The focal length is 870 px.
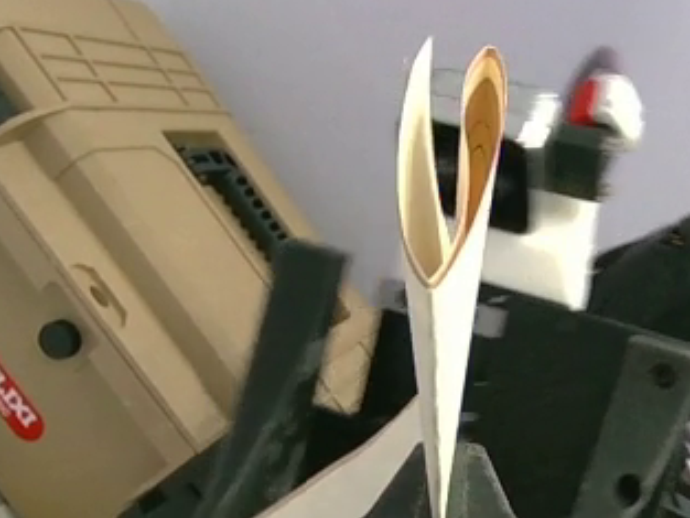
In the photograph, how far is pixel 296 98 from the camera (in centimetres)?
75.9

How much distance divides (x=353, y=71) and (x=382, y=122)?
0.05 meters

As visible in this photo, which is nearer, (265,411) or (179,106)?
(265,411)

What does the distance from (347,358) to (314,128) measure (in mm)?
236

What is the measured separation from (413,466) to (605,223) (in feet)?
2.04

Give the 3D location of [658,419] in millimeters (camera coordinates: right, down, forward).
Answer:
(83, 43, 219)

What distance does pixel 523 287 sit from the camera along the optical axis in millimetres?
256

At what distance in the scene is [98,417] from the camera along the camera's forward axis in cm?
54.4

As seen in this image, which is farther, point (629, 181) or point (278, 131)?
point (278, 131)

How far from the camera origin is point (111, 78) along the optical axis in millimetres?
598

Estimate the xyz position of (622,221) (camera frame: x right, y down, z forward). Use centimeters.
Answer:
(23.2, -3.2, 70.4)

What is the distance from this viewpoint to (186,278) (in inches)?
20.80

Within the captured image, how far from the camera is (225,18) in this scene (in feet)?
2.49

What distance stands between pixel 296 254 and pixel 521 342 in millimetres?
74

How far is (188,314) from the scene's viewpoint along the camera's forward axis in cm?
51.9

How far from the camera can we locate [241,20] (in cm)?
75.6

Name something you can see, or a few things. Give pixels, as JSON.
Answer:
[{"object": "sheet", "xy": [435, 287]}]

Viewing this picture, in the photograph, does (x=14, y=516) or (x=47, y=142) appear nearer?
(x=47, y=142)
